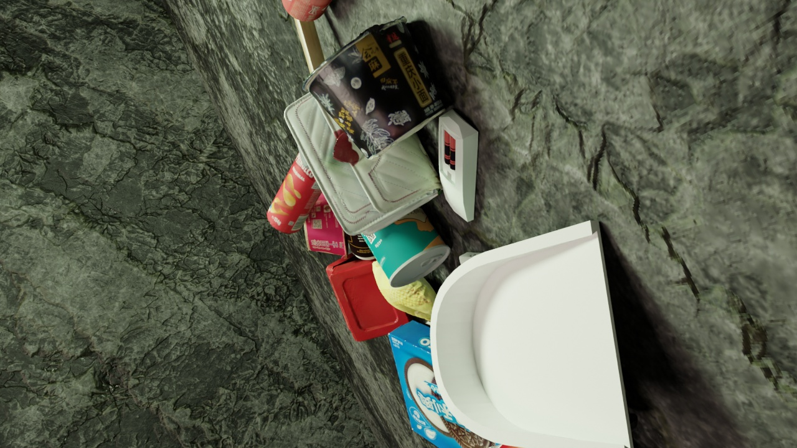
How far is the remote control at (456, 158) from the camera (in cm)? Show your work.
Edge pixels: (458, 114), (458, 215)
True size parallel to the image plane ≈ 11.6 cm
Size in pixels = 215 − 114 = 101 px
Focal length ≈ 570 px
Depth = focal length × true size / size in pixels = 570 × 11.6 / 101 = 65.5 cm
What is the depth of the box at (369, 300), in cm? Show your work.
Edge pixels: (339, 259), (385, 335)
True size parallel to the image plane ≈ 17.6 cm
Size in pixels = √((385 − 339)² + (335 − 259)²) = 89 px
Depth = focal length × true size / size in pixels = 570 × 17.6 / 89 = 112.7 cm
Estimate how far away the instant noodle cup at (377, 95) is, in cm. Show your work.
Edge pixels: (305, 91), (405, 19)
True size parallel to the image plane ≈ 13.7 cm
Size in pixels = √((405 − 305)² + (91 − 19)²) = 123 px
Depth = focal length × true size / size in pixels = 570 × 13.7 / 123 = 63.5 cm
